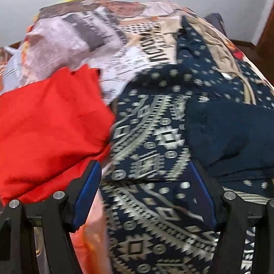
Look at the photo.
Prompt: Is the camera closer to the newspaper-print bedsheet seen at [90, 34] than to the spot at pixel [207, 121]?
a. No b. Yes
Response: a

Prompt: Is the camera closer to the red garment seen at [47, 130] than to the spot at pixel [67, 70]?
a. No b. Yes
Response: b

Prompt: Is the camera closer to the spot at pixel [55, 147] than to the spot at pixel [241, 22]?
a. No b. Yes
Response: b

Prompt: Is the camera closer to the spot at pixel [138, 76] than to the spot at pixel [219, 20]?
a. Yes b. No
Response: a

Prompt: In three-dimensional space, how far apart are the newspaper-print bedsheet seen at [90, 34] and the spot at pixel [67, 70]?
a. 103mm b. 169mm
Response: b

Prompt: What depth does the camera see the spot at pixel [218, 172] at?
a. 179mm b. 39mm c. 65mm d. 108mm
Response: a

